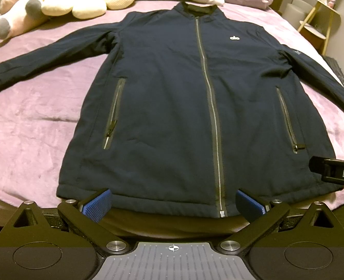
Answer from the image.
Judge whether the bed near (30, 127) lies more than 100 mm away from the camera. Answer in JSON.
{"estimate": true}

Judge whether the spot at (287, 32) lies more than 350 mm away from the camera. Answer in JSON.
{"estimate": true}

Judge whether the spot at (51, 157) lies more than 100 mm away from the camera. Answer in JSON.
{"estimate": true}

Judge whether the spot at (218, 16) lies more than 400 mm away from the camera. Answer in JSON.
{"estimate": true}

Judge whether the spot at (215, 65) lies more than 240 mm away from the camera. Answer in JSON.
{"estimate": true}

